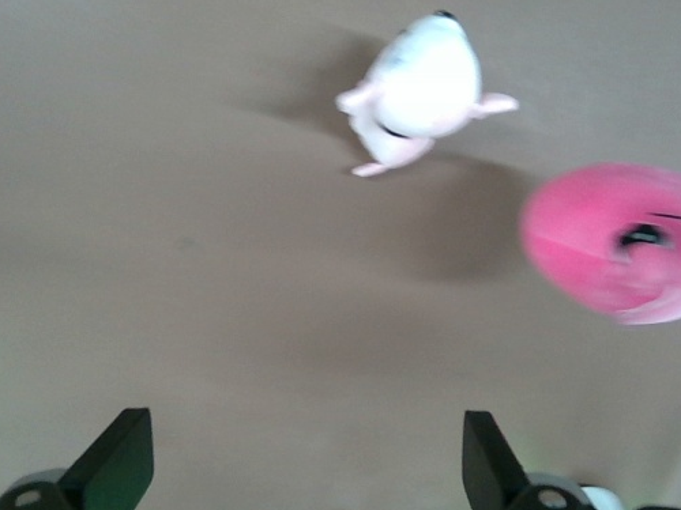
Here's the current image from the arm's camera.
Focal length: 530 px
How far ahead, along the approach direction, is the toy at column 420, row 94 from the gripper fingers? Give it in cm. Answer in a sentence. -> Along where the gripper points, the separation between its tips and the toy at column 420, row 94 is 31.3 centimetres.
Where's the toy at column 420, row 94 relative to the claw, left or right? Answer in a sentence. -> With respect to the fingers, the toy at column 420, row 94 is located on the right.
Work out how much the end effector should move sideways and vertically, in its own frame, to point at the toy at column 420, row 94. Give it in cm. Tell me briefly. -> Move 7.9 centimetres to the right and 16.5 centimetres up.
